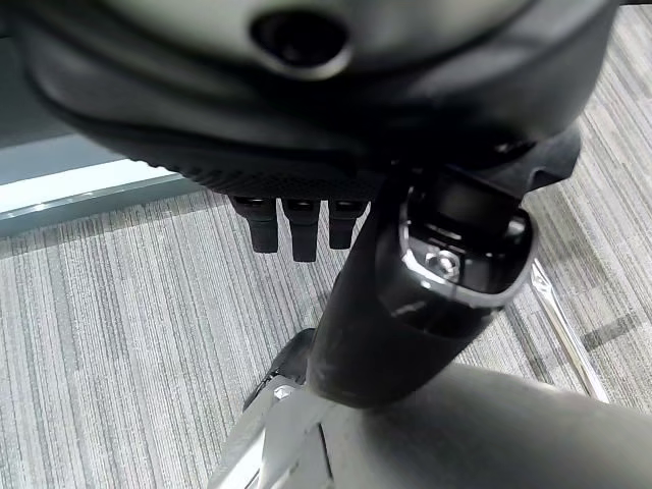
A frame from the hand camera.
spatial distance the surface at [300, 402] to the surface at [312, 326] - 16.5 in.
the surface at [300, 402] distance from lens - 5.9 in.
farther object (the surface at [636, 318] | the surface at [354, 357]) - The surface at [636, 318].
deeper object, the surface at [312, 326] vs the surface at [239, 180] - The surface at [312, 326].
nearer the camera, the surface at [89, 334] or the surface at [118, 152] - The surface at [118, 152].
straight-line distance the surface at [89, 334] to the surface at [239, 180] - 24.0 in.
